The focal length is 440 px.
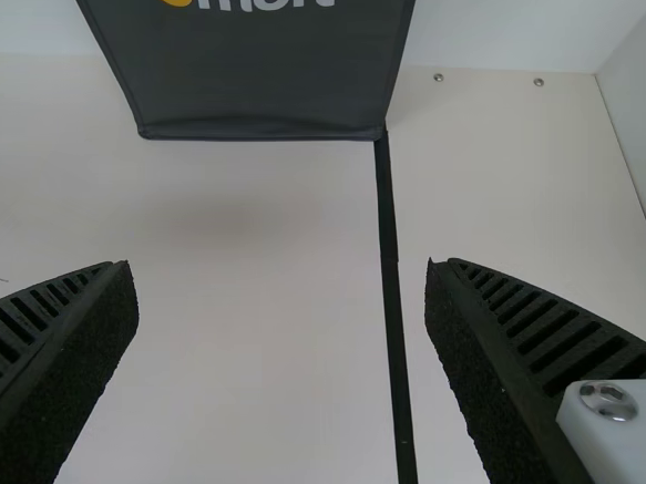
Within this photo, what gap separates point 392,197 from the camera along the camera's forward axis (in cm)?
50.7

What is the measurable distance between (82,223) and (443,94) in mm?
472

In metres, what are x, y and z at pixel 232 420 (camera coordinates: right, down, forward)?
(-0.083, 0.163, 0.393)

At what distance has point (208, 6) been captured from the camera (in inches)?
14.06

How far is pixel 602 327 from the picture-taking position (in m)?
0.08

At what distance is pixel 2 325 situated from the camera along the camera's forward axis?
3.17 inches

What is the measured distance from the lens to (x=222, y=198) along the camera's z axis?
0.49 meters

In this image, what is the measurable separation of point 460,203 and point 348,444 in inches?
11.48

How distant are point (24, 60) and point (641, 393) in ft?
2.35

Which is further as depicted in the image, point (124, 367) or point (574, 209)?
point (574, 209)

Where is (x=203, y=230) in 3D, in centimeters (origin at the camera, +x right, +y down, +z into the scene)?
(-13.1, -1.2, 47.3)

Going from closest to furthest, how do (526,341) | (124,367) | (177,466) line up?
(526,341), (177,466), (124,367)

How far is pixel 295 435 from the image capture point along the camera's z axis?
0.39 m

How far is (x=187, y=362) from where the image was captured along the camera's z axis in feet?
1.35

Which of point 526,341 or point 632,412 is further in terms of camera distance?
point 526,341

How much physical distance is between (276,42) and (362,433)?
366 mm

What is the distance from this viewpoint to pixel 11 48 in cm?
55.9

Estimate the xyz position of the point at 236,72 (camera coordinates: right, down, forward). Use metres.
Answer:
(-0.086, -0.168, 0.430)

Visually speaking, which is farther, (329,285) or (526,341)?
(329,285)

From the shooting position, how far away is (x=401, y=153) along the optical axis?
0.54m

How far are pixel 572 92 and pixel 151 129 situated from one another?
557 mm

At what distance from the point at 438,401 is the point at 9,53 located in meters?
0.68

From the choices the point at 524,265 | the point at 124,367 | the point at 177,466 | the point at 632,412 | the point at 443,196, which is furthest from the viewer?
the point at 443,196
